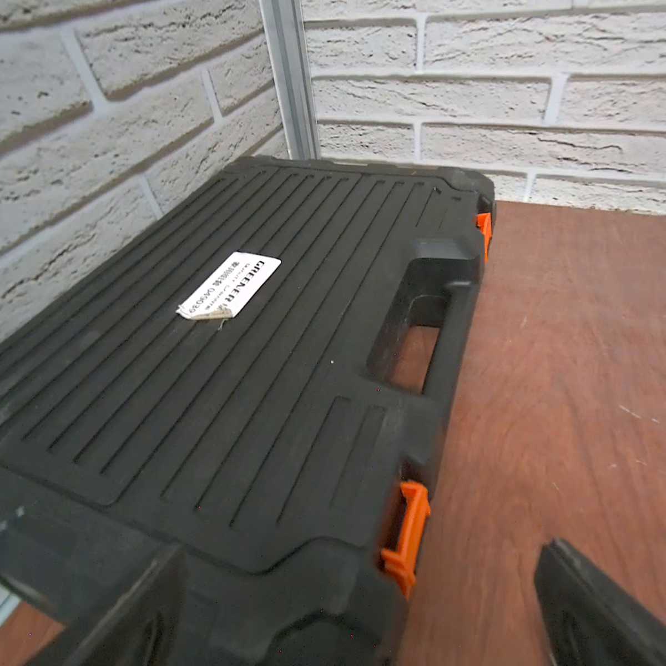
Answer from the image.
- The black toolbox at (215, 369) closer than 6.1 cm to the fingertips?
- No.
